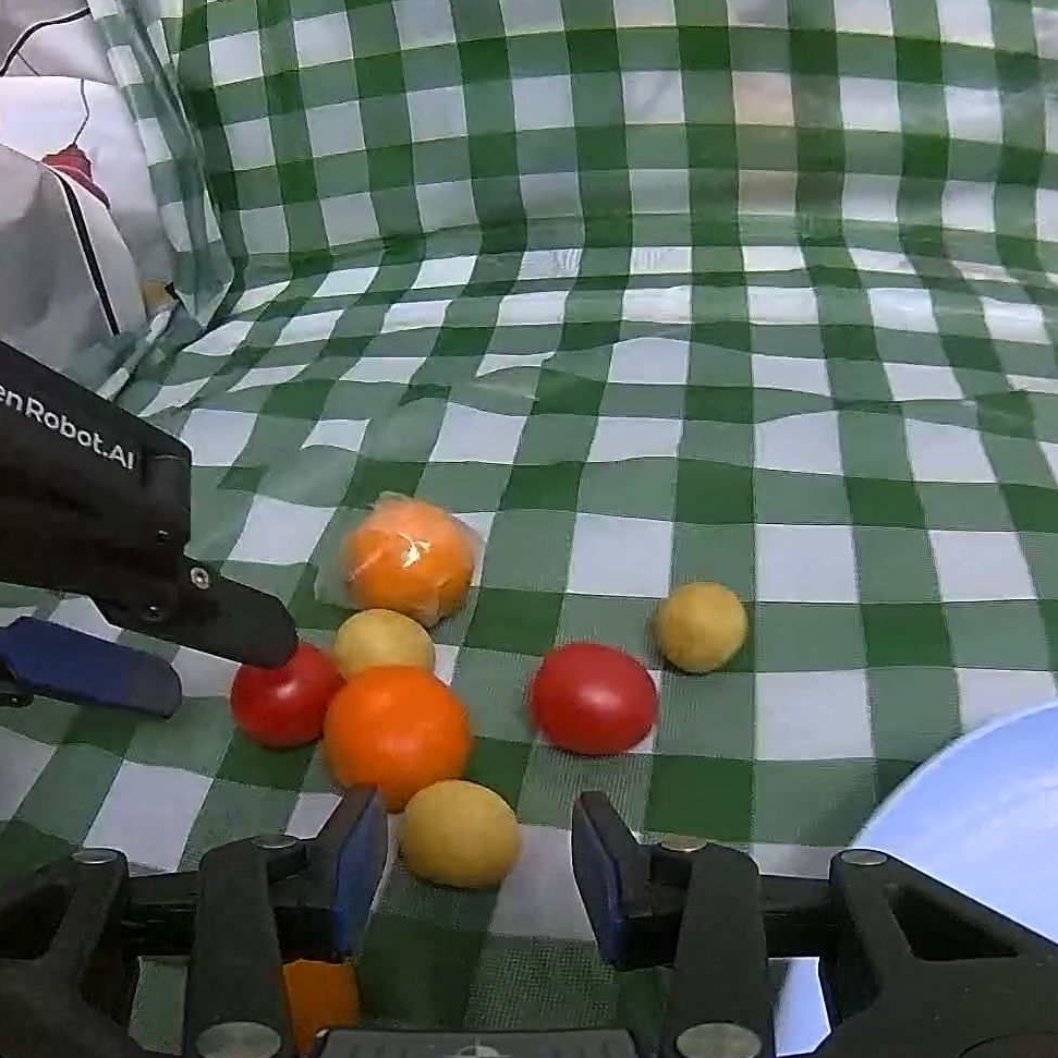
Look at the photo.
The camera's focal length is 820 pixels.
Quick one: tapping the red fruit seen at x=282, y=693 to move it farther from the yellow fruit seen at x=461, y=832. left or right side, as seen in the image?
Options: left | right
right
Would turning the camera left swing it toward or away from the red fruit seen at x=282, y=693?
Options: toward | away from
toward
